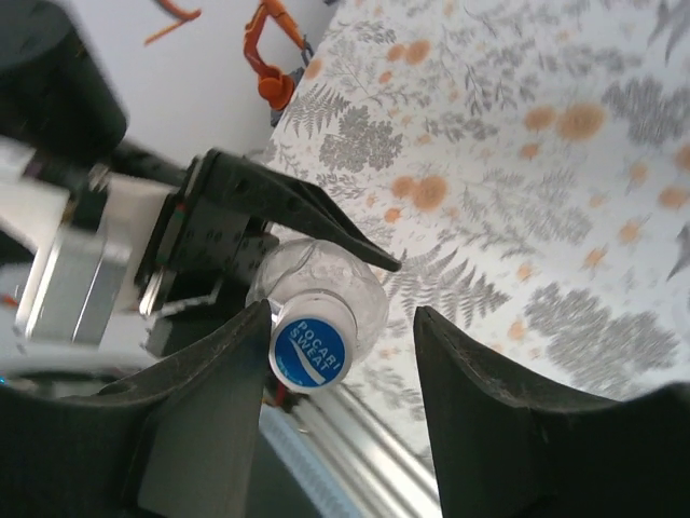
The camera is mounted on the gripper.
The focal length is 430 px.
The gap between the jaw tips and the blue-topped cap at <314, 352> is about 17 mm.
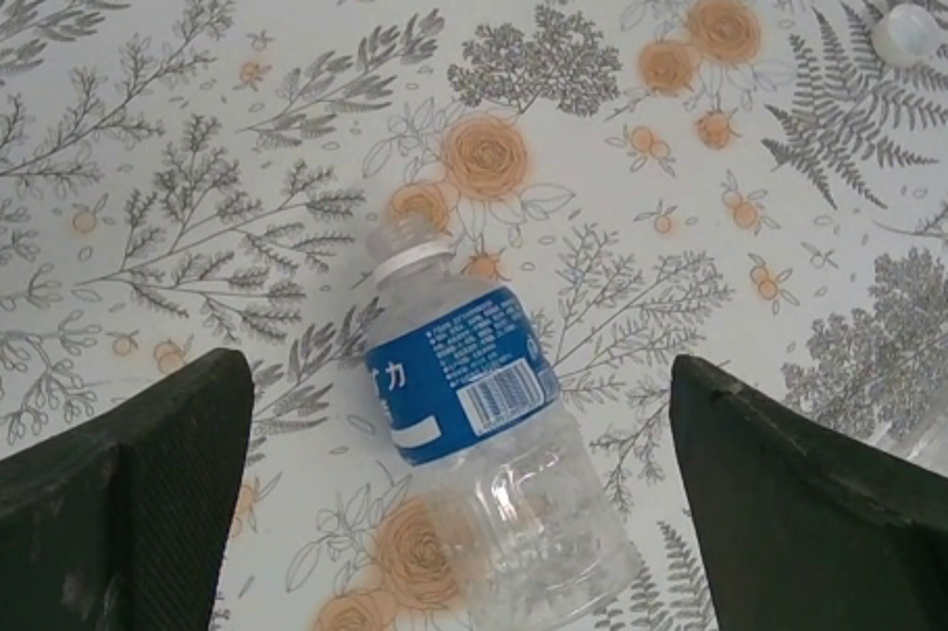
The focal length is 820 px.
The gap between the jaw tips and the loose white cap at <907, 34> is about 382 mm.
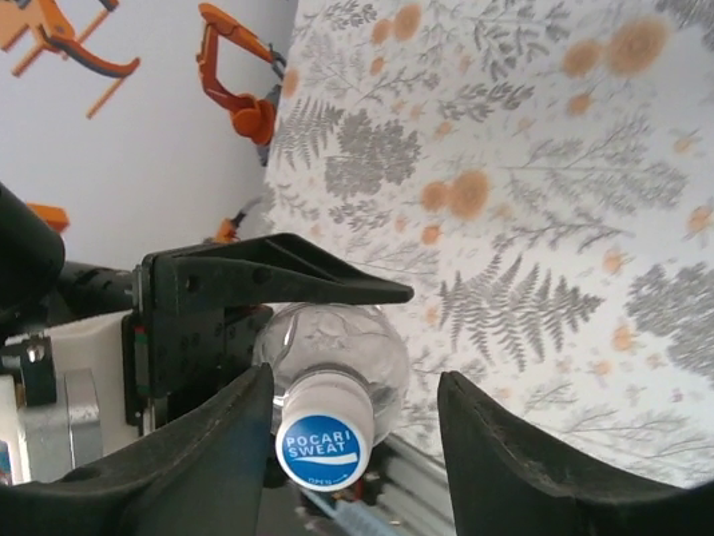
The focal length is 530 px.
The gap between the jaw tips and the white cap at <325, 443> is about 24 mm.
